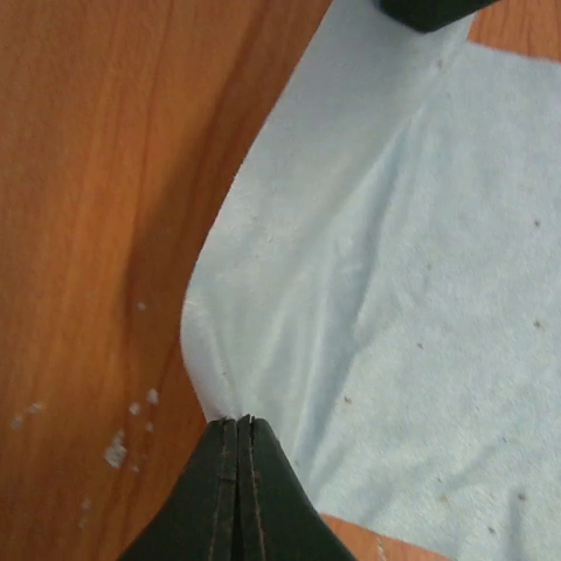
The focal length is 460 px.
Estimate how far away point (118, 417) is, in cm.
11.9
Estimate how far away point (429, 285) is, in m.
0.124
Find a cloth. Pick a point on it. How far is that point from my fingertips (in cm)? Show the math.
Where the fingertips would meet: at (236, 449), depth ≈ 9.5 cm
Cloth: at (395, 300), depth ≈ 12.3 cm
Forward = object depth - fingertip depth = 12.3 - 9.5 = 2.8 cm
Right of the fingertips ≈ 4.3 cm
Down from the fingertips ≈ -3.0 cm
Total distance = sqrt(forward^2 + right^2 + down^2) = sqrt(2.8^2 + 4.3^2 + (-3.0)^2) = 5.9 cm
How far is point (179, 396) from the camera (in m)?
0.120
